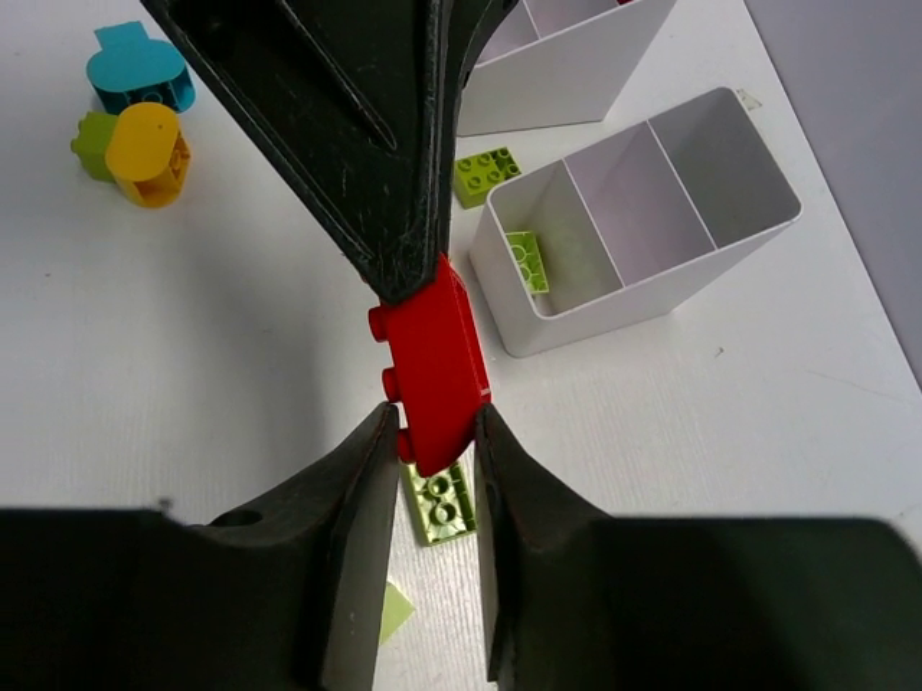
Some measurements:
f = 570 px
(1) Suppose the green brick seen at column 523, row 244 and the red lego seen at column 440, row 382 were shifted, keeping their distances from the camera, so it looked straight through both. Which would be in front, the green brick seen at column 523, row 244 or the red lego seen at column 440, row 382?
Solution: the red lego
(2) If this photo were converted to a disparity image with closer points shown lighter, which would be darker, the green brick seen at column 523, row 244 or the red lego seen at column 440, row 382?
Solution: the green brick
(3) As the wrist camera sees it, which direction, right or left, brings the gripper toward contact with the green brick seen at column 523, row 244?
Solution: right
